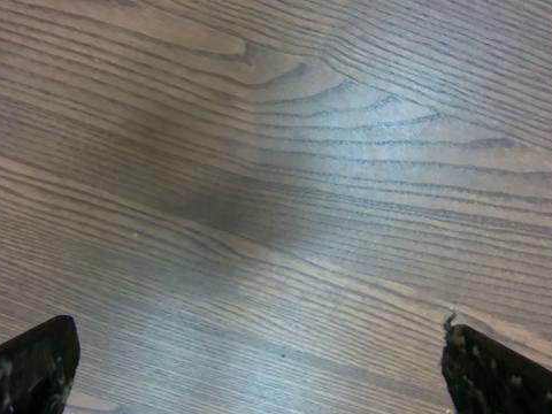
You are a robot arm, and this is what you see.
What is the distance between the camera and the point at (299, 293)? 10.7 in
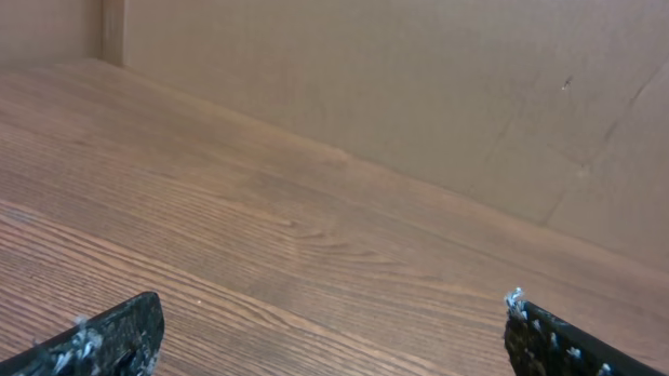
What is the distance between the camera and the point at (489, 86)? 21.3 in
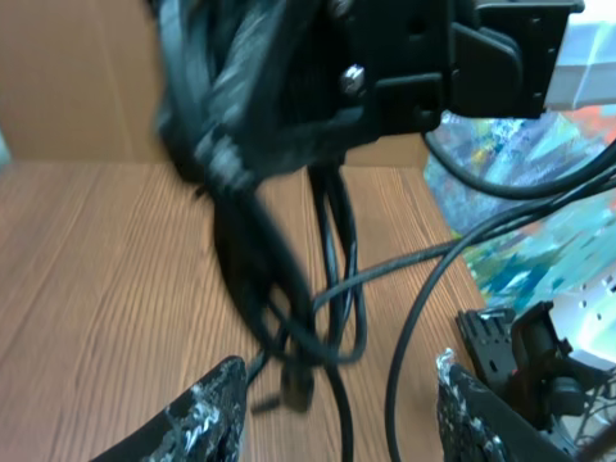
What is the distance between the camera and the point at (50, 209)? 28.6 in
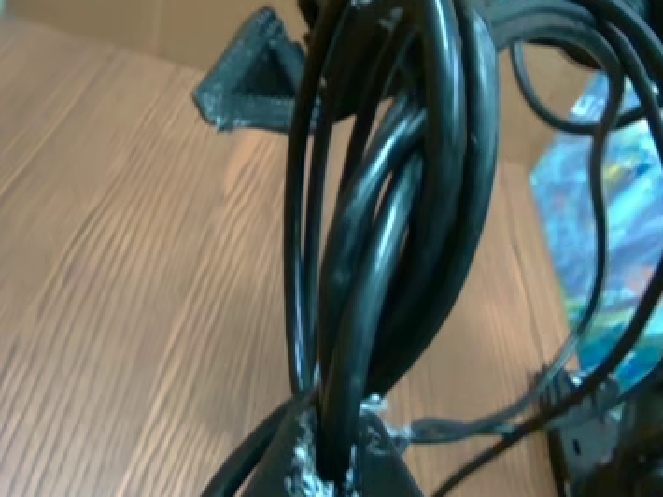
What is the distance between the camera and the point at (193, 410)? 20.0 in
